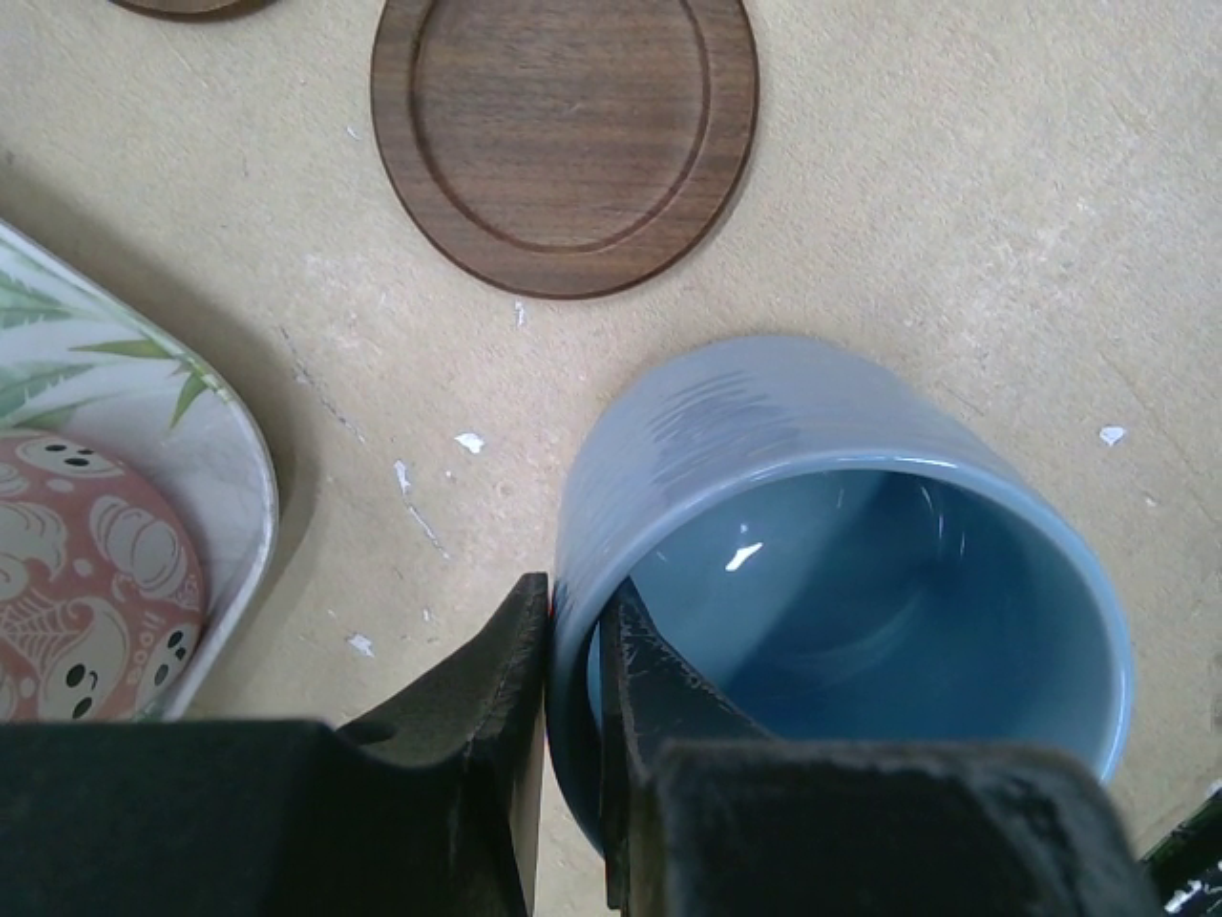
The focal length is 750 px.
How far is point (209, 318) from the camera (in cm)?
19.4
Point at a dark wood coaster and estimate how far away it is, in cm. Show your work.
Location: (566, 138)
Opposite edges: (380, 149), (747, 149)
Span in pixels = 747 - 380 = 367 px
Physical span ≈ 8.5 cm
Depth = focal length * physical span / span in pixels = 750 * 8.5 / 367 = 17.4 cm
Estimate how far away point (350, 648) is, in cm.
21.8
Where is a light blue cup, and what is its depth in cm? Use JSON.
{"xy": [816, 533], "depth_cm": 19.3}
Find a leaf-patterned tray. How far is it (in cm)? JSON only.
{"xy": [90, 371], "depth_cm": 19.6}
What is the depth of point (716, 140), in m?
0.168
